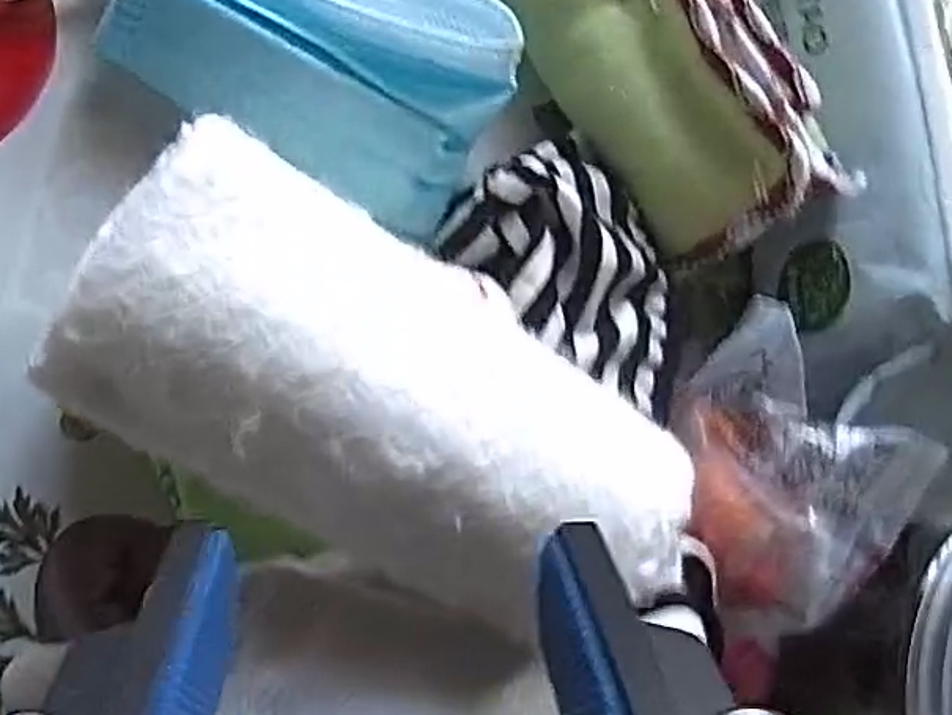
Compared with the left side of the image, does the right side show less or more of the white towel at (247, 331)? Answer in JSON.
Answer:
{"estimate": "less"}
If the white towel at (247, 331) slid sideways at a constant speed, which way, left or right, would get it out of the photo later? Answer in JSON.
Answer:
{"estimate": "right"}
